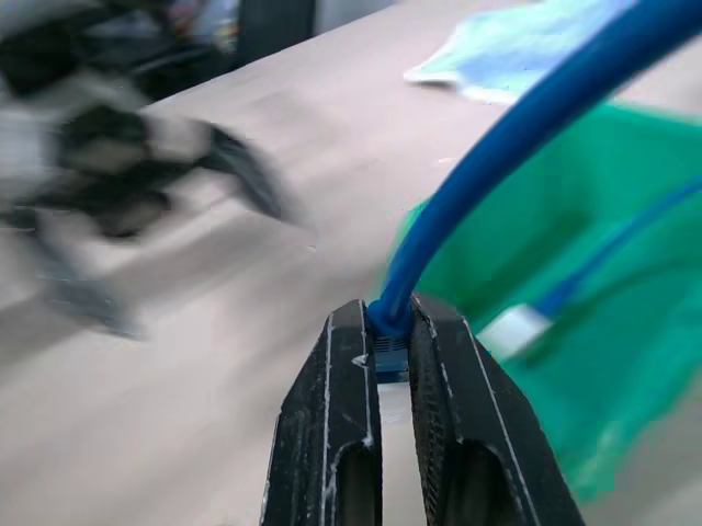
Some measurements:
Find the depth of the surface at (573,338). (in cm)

19.7 cm

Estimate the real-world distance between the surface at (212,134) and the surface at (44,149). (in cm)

7.3 cm

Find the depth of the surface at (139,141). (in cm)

17.6 cm

